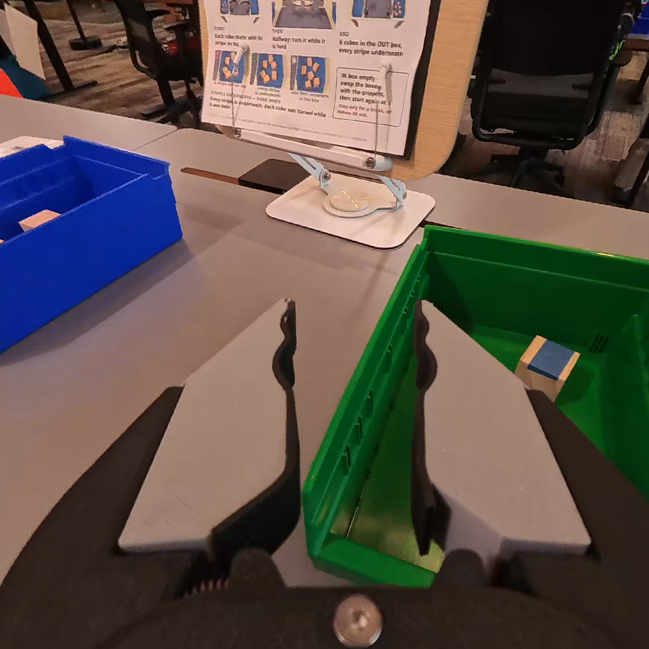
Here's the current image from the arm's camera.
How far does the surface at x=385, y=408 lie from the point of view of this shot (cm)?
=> Maybe 33.1cm.
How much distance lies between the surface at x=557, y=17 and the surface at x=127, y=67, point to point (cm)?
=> 477.5cm or so.
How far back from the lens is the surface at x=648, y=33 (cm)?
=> 167.8cm, roughly.
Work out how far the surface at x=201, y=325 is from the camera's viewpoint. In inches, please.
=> Around 18.1in.
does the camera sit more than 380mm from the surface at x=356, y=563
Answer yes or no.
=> No.
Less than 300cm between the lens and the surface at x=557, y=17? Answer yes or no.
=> Yes.
